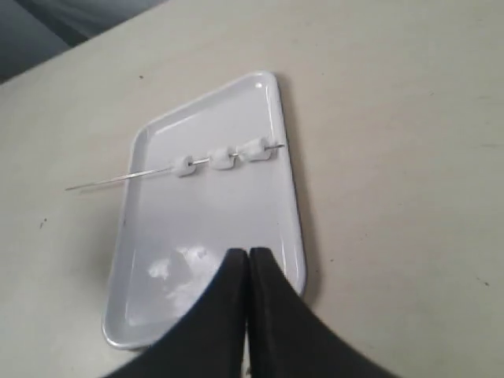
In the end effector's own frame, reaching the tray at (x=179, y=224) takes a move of 6.5 cm to the left, 10.4 cm down and 23.0 cm forward.
